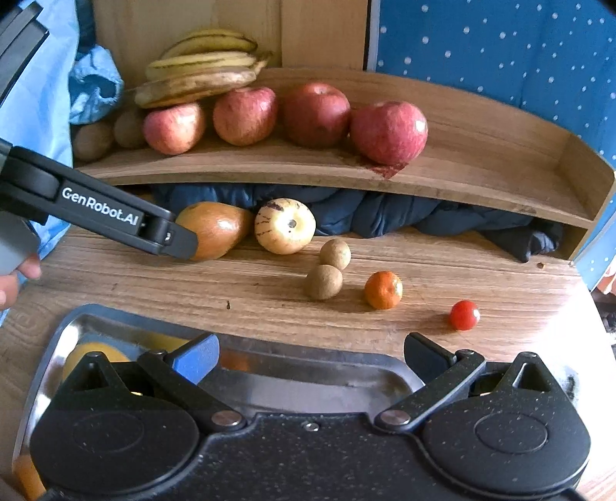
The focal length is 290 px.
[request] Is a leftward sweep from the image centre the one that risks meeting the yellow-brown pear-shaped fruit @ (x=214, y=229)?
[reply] Yes
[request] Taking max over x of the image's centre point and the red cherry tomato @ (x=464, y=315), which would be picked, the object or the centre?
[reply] The object
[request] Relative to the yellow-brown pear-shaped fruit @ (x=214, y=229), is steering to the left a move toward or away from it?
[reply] Toward
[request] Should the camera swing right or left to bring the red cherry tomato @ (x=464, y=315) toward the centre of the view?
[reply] Right
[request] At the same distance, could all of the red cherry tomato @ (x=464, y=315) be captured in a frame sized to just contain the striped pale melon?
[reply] Yes
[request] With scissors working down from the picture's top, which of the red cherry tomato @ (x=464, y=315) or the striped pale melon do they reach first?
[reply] The striped pale melon
